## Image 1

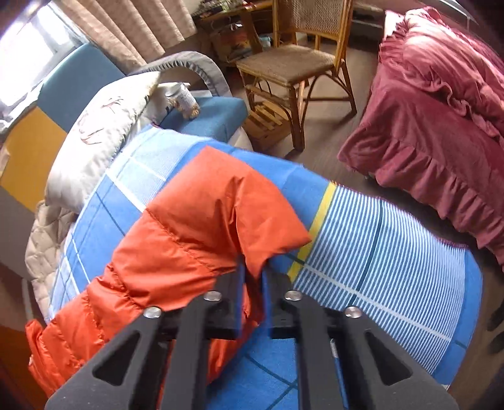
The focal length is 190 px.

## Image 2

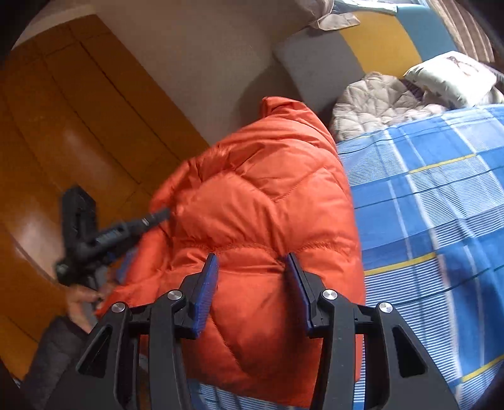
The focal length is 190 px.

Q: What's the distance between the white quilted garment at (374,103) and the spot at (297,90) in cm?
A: 40.5
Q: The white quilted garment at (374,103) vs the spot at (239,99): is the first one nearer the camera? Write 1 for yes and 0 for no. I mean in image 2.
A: 1
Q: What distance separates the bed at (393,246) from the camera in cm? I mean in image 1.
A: 11.7
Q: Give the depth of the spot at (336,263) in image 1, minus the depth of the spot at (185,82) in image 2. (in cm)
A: -108.8
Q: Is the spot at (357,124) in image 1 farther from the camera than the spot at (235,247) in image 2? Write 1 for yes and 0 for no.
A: 1
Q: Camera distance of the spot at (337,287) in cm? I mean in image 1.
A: 12.0
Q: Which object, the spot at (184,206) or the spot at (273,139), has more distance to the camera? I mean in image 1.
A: spot at (273,139)
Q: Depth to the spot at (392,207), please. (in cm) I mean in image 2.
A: 23.0
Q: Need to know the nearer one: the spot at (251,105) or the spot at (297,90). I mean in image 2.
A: spot at (297,90)
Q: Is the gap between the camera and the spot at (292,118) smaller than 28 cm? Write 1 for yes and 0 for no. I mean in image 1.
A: 0
